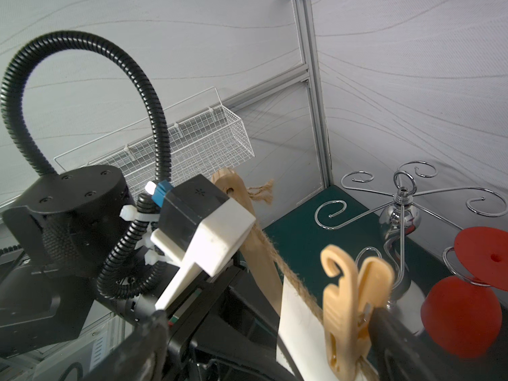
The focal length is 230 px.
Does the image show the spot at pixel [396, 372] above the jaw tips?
no

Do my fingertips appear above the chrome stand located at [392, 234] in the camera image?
no

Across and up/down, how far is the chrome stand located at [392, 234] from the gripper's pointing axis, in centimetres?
right by 18.9 and down by 11.7

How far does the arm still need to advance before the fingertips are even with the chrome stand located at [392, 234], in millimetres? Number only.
221

